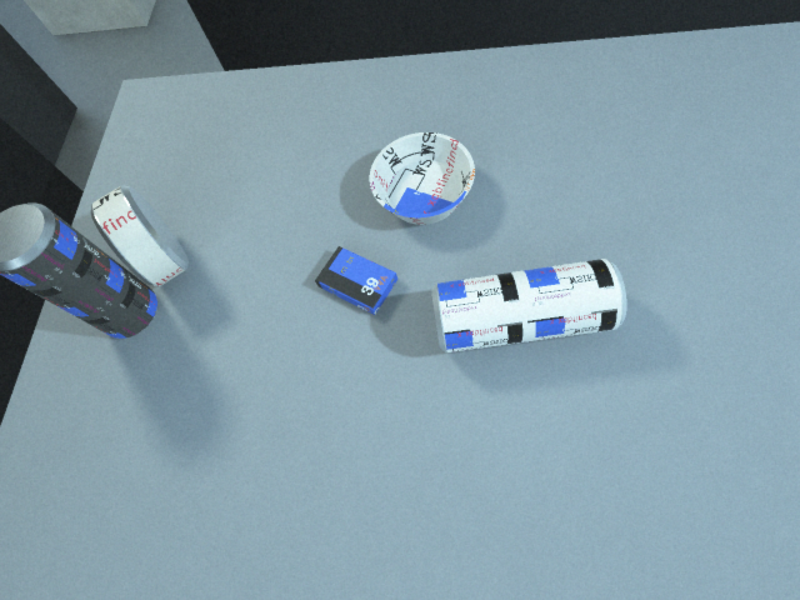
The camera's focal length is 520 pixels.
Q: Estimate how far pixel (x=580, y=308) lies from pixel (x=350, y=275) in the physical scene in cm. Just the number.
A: 18.5
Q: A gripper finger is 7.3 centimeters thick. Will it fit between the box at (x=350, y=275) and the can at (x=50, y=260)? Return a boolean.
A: true
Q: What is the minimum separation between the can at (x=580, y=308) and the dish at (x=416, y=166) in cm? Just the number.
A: 6.4
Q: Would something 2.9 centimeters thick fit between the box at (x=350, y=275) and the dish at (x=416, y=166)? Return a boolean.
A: true
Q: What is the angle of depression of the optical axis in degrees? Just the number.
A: 64
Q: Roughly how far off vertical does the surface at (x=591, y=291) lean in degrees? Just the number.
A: 74
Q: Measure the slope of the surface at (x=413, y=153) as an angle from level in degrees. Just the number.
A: 67
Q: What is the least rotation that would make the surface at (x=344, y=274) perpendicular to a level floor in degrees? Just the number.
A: 90
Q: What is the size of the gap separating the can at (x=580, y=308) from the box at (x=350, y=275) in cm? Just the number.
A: 4.1
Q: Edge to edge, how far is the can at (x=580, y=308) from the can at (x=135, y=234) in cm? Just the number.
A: 21.4
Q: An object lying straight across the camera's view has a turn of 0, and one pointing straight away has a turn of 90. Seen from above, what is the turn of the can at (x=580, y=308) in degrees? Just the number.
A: 6
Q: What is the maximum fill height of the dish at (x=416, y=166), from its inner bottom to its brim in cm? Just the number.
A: 2.2
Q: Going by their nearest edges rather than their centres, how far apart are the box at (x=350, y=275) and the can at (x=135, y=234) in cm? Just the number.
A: 11.4
